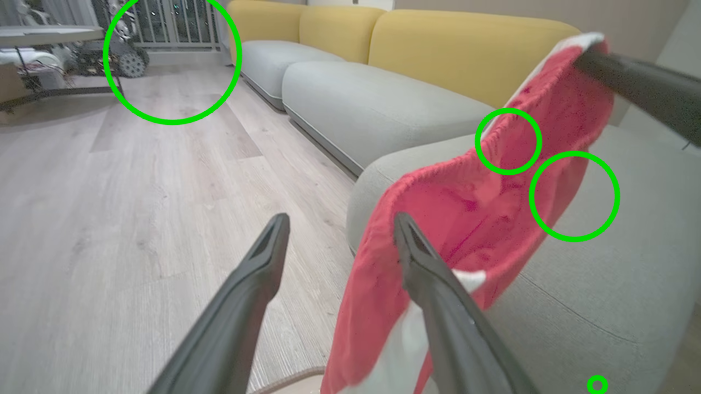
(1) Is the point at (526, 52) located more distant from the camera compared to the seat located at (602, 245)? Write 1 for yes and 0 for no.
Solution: 1
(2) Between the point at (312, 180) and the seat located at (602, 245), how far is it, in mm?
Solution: 967 mm
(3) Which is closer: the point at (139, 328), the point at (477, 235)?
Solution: the point at (477, 235)
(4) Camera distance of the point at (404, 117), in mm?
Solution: 894 mm
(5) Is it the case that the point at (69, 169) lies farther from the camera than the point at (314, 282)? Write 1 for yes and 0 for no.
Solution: 1
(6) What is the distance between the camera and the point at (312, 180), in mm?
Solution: 1178 mm
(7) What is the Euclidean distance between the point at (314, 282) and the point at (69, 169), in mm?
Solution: 1203 mm
